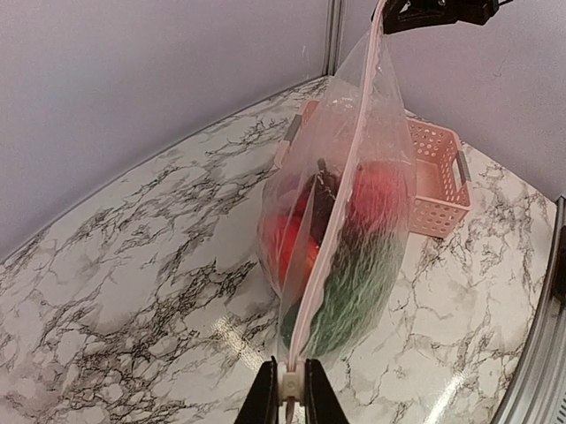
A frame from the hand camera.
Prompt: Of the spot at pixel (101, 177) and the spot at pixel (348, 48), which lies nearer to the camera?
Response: spot at pixel (101, 177)

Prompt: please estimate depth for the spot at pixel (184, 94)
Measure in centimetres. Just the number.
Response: 54

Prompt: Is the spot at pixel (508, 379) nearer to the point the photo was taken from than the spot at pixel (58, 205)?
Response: Yep.

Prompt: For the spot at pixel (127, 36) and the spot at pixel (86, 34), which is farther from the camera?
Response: spot at pixel (127, 36)

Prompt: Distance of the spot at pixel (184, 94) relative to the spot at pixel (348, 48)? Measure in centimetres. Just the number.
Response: 48

